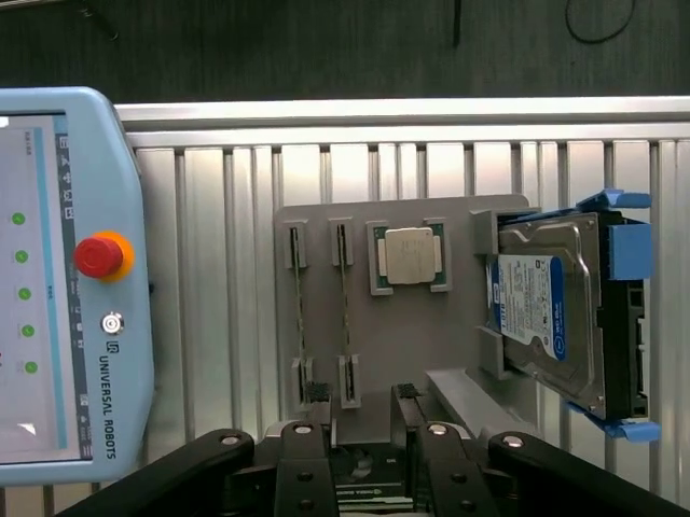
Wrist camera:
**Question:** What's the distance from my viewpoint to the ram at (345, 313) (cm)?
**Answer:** about 34.0 centimeters

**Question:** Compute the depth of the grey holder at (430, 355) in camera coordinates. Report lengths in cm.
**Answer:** about 34.8 centimeters

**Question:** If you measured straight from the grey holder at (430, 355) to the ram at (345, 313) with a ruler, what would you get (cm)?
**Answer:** about 7.9 centimeters

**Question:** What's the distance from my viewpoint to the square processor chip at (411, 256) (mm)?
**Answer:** about 332 millimeters

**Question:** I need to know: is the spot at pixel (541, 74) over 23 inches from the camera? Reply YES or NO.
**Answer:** YES

